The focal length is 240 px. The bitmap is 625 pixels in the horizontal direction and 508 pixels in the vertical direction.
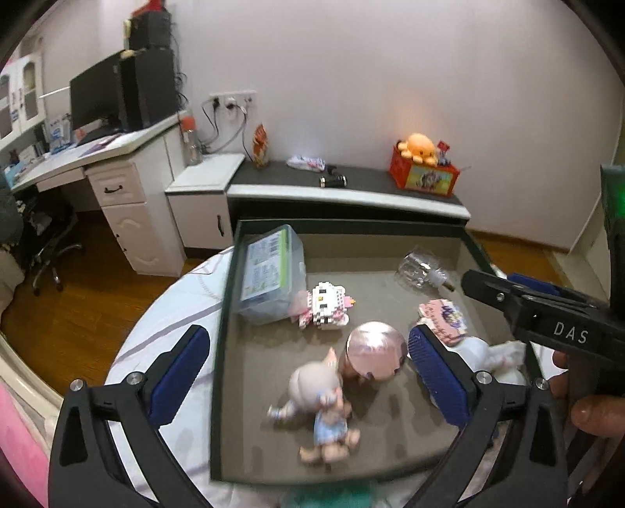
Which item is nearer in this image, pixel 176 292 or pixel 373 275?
pixel 176 292

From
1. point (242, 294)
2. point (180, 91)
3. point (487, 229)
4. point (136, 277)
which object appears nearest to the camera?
point (242, 294)

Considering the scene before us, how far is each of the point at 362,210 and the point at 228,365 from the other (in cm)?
95.8

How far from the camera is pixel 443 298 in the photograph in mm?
252

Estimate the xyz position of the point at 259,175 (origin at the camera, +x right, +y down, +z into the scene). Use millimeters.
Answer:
(-224, -393, 1094)

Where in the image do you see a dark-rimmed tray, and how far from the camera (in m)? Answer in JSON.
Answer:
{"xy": [224, 351], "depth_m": 0.159}

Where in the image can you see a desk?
(77, 160)

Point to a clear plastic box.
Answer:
[270,274]

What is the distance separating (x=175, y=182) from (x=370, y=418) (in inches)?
46.27

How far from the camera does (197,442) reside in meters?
0.13

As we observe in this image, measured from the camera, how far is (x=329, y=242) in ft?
0.87

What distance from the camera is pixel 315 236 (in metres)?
0.26

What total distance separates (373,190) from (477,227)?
1.10 metres

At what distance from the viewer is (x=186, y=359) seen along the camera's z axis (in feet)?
0.27

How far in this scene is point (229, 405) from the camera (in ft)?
0.48

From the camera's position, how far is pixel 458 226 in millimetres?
268

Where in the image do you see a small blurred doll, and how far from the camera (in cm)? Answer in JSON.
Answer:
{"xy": [318, 406], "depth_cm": 13.7}

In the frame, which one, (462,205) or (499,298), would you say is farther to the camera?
(462,205)

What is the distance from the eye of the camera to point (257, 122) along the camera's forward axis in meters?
1.09

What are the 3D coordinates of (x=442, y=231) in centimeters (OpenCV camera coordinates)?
(17.3, -3.2, 27.0)

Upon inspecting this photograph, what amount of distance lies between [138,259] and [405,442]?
1.32 meters
